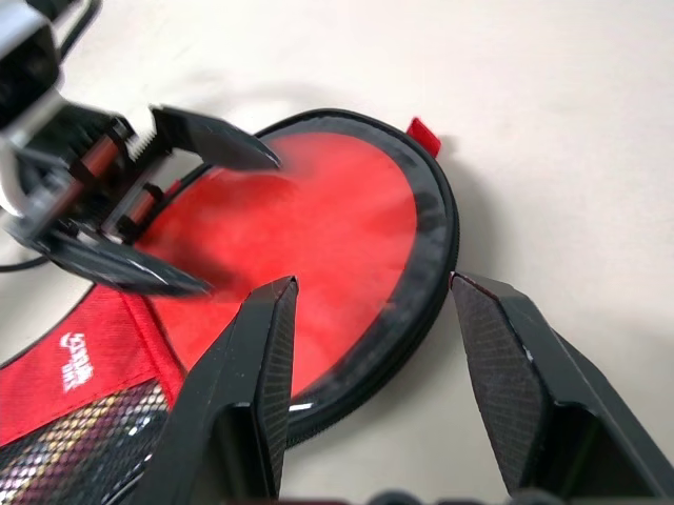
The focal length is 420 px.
Question: Does the spot at (55, 438) lie beyond 3 inches of the camera?
A: No
B: Yes
Answer: B

Question: Does the spot at (338, 367) lie beyond 3 inches of the camera?
A: No
B: Yes
Answer: B

Question: Does the spot at (403, 329) lie beyond 10 inches of the camera?
A: No
B: Yes
Answer: A

